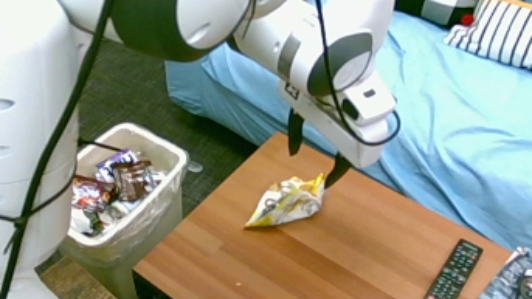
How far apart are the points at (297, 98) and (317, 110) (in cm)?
4.6
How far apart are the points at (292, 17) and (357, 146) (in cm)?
22.2
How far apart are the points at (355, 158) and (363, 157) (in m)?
0.019
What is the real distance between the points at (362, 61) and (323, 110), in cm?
15.8
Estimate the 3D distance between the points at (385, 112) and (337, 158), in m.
0.121
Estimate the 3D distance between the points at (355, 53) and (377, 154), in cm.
19.5
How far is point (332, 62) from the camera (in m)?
0.704
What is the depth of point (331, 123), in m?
0.883
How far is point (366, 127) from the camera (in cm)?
82.2
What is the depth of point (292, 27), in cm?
72.0
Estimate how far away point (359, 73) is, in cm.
75.4
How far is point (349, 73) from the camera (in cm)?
73.7
